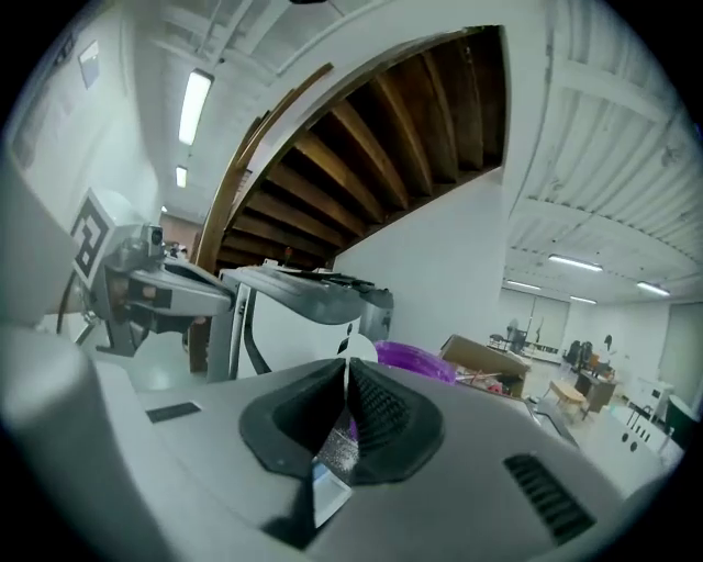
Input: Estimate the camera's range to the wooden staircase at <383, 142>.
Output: Approximately 96.0 cm.
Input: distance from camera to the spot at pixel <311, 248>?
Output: Approximately 187.8 cm.
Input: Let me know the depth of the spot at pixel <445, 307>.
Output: Approximately 148.1 cm.
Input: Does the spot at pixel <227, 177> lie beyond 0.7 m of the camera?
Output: Yep.
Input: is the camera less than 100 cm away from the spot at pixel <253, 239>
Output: Nope.
